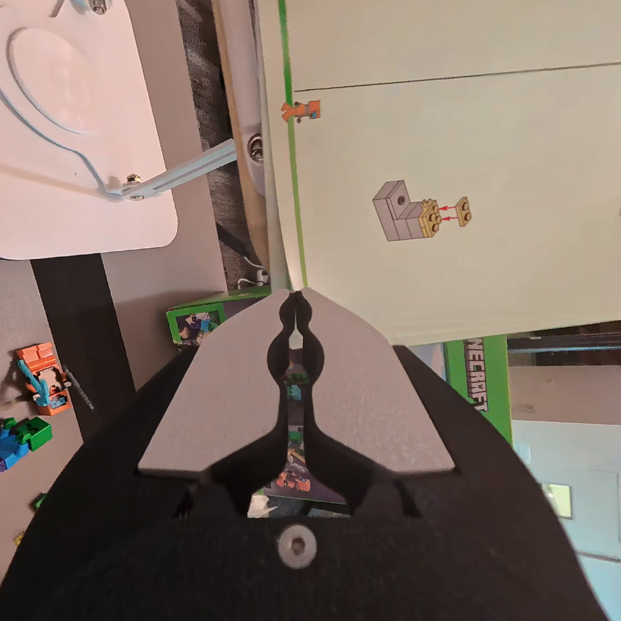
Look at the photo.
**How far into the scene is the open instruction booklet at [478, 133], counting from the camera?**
13.5 centimeters from the camera.

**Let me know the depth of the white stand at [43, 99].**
20.6 centimeters, roughly.

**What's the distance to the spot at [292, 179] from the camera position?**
Approximately 12.9 centimeters.

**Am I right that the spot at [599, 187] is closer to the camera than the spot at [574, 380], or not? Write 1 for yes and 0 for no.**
1

